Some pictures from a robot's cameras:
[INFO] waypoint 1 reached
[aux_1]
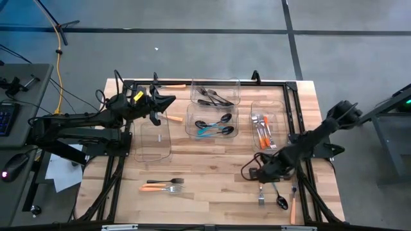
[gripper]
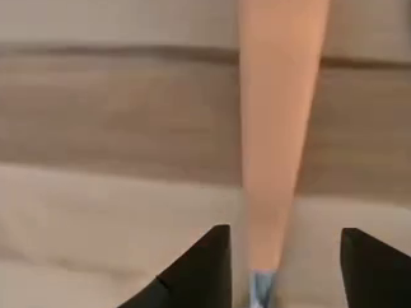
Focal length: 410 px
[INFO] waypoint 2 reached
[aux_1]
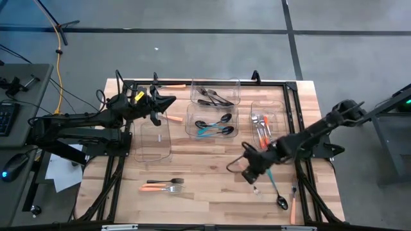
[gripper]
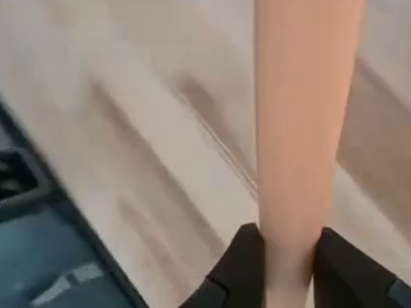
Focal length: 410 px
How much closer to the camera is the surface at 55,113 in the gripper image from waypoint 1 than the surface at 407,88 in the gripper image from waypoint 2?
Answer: 3.6cm
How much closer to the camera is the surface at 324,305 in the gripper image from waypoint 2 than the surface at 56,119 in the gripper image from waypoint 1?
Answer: 4.5cm
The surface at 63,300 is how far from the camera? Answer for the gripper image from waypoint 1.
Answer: 18.4cm
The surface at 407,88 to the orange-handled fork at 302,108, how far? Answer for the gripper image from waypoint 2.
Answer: 11.6cm
